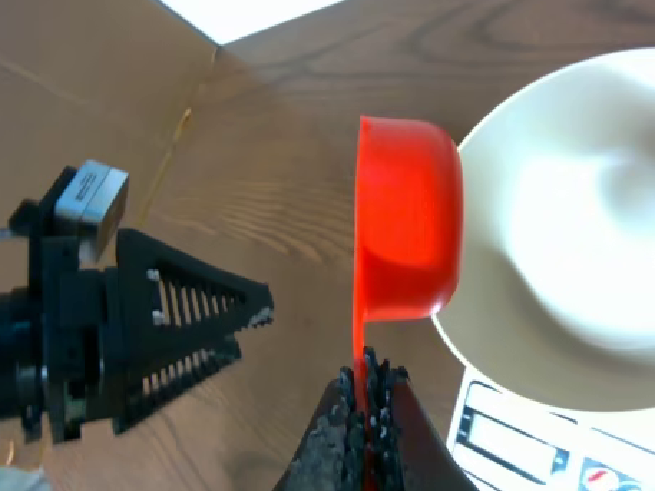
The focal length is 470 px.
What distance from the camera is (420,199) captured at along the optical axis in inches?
3.60

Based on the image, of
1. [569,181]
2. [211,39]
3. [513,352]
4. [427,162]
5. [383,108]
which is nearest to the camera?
[427,162]

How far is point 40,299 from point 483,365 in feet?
0.646

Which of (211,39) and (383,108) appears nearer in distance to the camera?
(383,108)

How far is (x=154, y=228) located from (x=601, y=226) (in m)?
0.705

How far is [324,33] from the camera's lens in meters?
0.624

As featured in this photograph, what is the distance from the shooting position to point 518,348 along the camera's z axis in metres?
0.235

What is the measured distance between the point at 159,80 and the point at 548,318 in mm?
787

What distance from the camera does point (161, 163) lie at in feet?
2.816

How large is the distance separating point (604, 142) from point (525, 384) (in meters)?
0.137

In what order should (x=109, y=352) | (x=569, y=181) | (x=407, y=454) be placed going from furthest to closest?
(x=569, y=181), (x=109, y=352), (x=407, y=454)

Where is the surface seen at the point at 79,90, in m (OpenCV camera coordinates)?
(-0.396, -0.248, 0.766)

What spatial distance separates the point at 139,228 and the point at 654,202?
0.786 metres

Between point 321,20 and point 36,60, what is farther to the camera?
point 36,60

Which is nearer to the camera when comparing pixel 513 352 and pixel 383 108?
pixel 513 352

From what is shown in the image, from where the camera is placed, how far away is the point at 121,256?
8.10 inches

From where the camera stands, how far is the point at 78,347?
0.615ft

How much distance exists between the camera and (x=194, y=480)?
48.8 centimetres

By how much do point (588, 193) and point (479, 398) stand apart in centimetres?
13.9

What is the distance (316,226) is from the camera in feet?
1.610

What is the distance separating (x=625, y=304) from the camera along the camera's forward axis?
0.740ft

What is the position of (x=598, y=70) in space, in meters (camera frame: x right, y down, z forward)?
(0.130, -0.084, 0.215)

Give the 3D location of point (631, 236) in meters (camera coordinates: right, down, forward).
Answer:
(0.160, -0.005, 0.235)
